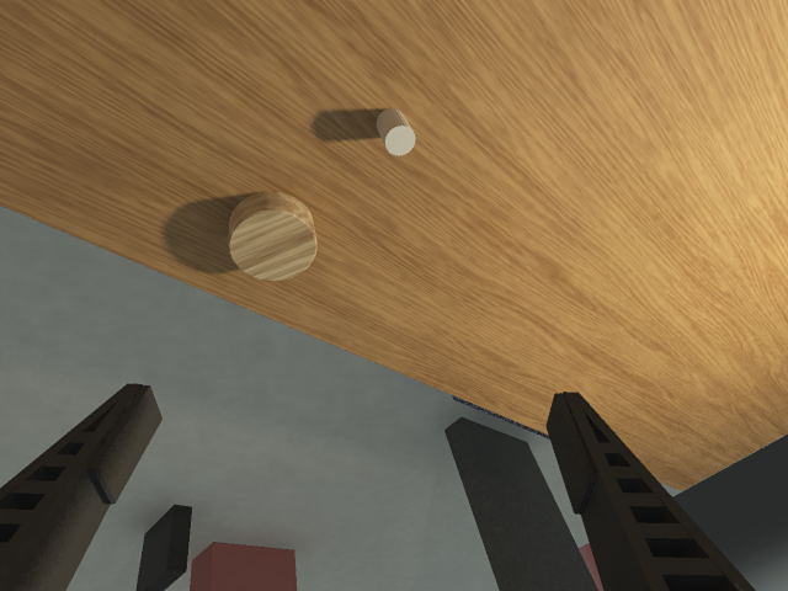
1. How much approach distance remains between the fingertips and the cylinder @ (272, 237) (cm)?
about 22.6 centimetres
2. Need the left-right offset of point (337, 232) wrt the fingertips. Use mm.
left 40 millimetres
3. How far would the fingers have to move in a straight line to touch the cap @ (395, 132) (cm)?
about 23.4 centimetres
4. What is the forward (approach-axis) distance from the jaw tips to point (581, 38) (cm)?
about 28.8 centimetres
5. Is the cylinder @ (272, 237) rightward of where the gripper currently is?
no
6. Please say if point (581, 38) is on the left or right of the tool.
right
